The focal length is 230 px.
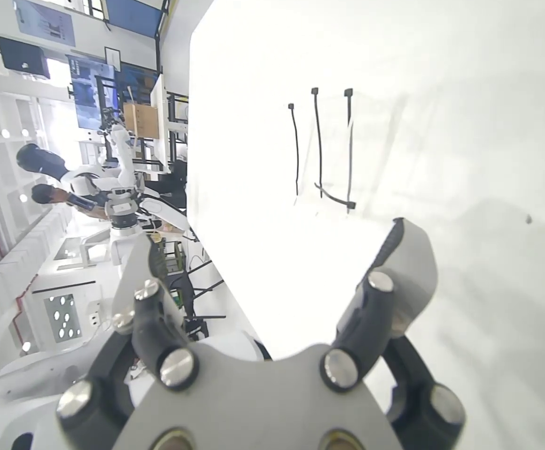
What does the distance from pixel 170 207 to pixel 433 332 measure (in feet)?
6.91

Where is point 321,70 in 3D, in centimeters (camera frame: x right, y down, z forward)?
(5.1, -15.6, 21.2)

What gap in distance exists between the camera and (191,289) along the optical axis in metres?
2.47

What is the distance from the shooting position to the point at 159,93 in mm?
1483

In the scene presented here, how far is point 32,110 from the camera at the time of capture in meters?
3.82

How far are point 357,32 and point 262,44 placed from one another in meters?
0.17

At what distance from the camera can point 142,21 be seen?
3745mm

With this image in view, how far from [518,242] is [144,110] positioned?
201.9cm

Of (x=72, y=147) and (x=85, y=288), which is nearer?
(x=72, y=147)

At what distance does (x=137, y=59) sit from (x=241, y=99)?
5.51m

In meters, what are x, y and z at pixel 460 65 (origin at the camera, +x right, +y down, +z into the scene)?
(0.113, -0.096, 0.128)

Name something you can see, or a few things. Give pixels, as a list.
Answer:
- zip ties (318, 141)

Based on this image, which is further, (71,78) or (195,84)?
(71,78)

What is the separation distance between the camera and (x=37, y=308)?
437.5 centimetres

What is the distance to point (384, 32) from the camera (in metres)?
0.16

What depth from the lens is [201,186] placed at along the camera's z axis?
0.60 meters

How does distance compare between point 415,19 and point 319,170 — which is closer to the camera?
point 415,19

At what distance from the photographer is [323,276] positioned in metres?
0.23
